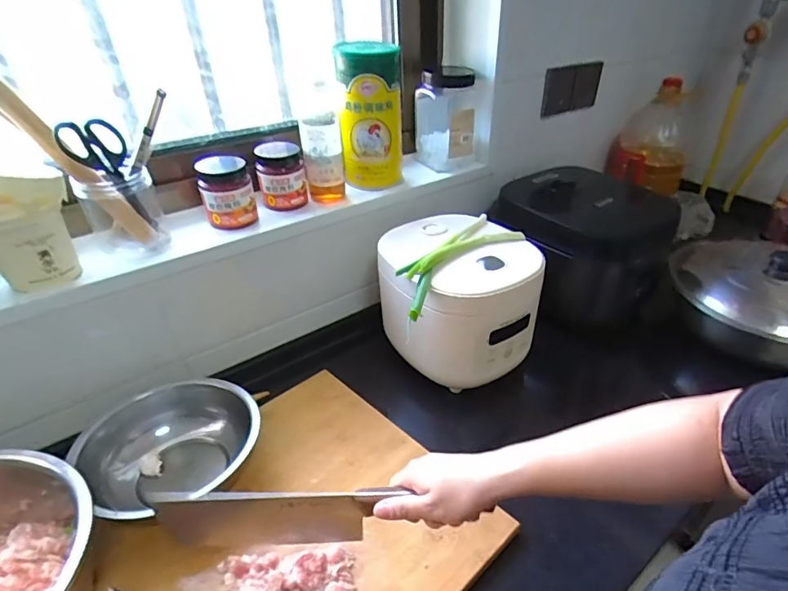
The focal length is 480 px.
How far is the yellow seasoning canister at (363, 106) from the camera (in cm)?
77.6
